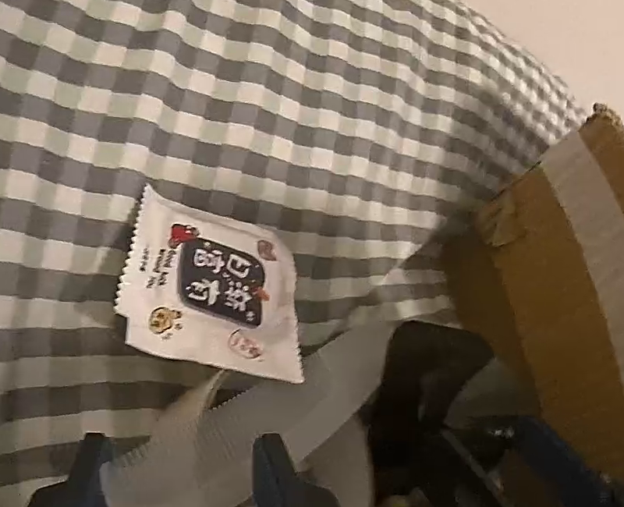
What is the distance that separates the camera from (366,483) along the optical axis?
0.158 m

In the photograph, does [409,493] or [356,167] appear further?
[356,167]

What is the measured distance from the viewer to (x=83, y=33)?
137mm

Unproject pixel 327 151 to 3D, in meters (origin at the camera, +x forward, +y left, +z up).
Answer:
(0.206, -0.008, 0.044)

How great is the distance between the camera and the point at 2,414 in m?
0.103

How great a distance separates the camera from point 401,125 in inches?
9.23

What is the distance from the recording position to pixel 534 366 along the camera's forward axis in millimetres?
222

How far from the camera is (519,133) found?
0.299 m

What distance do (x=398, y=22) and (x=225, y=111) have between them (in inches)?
4.82

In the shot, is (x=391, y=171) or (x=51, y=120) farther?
(x=391, y=171)

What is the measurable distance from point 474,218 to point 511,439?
0.132m

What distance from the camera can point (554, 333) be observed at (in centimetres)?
21.6

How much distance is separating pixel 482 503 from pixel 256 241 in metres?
0.118

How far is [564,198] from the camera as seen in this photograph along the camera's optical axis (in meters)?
0.222

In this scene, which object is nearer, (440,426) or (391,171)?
(440,426)

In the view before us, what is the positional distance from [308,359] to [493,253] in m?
0.140

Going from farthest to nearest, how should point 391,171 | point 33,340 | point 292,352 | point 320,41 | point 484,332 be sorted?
point 484,332 → point 391,171 → point 320,41 → point 292,352 → point 33,340

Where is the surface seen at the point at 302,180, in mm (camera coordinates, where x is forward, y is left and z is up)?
(198, 3, 30)

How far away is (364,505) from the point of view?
0.152 m

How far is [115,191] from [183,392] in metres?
0.070

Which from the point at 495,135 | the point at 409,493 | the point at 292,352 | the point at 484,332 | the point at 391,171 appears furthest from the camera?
the point at 495,135

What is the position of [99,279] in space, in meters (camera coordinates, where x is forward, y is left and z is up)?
(0.139, 0.066, -0.007)
